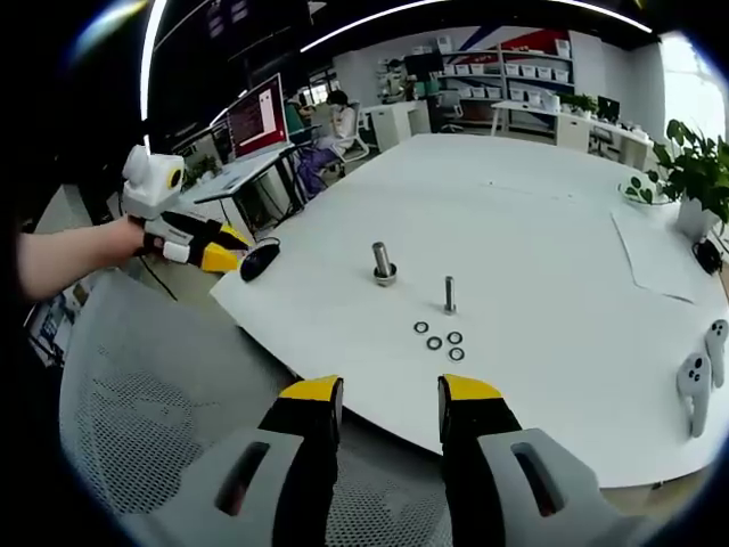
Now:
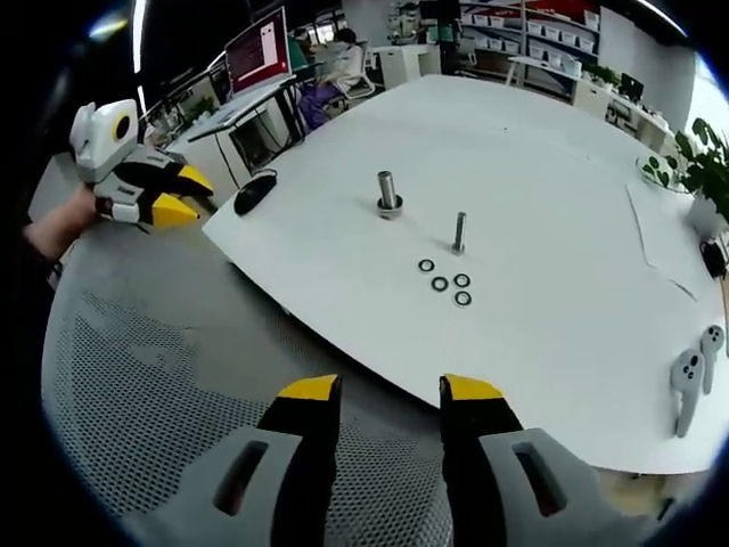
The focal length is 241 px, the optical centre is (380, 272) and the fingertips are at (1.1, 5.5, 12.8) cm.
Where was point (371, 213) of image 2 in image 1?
[369, 281]
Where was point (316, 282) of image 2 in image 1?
[320, 346]
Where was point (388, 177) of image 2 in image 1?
[382, 248]
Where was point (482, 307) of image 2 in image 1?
[475, 359]
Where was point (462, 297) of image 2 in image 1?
[456, 353]
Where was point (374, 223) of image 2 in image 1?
[371, 291]
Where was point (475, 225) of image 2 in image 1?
[465, 284]
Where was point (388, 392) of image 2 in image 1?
[388, 442]
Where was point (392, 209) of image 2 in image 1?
[387, 277]
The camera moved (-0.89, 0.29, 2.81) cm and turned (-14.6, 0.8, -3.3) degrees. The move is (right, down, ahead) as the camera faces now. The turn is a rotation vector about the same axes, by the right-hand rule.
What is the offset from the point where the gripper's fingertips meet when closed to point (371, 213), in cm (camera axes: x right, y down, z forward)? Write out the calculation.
Same point in image 1: (369, 281)
Lens distortion: small
With the camera's turn undone = (369, 281) rotated by (14.6, -0.8, 3.3) degrees = (367, 218)
Disparity in y = 218 - 213 = 5 px, too small to triangulate
Depth by eye ≈ 34.9 cm
Right of the camera ≈ -1.2 cm
Down from the camera ≈ -8.7 cm
Offset = (right, down, depth) - fingertips = (-1.2, -8.7, 34.9) - (1.1, 5.5, 12.8) = (-2.3, -14.2, 22.1) cm
Is that point where the fingertips would close? no
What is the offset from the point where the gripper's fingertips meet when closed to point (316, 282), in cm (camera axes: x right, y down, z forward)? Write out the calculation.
Same point in image 1: (320, 346)
Lens distortion: small
With the camera's turn undone = (320, 346) rotated by (14.6, -0.8, 3.3) degrees = (317, 279)
Disparity in y = 279 - 282 = -3 px, too small to triangulate
Depth by eye ≈ 29.8 cm
Right of the camera ≈ -8.1 cm
Down from the camera ≈ 1.2 cm
Offset = (right, down, depth) - fingertips = (-8.1, 1.2, 29.8) - (1.1, 5.5, 12.8) = (-9.2, -4.3, 17.0) cm
Is that point where the fingertips would close? no
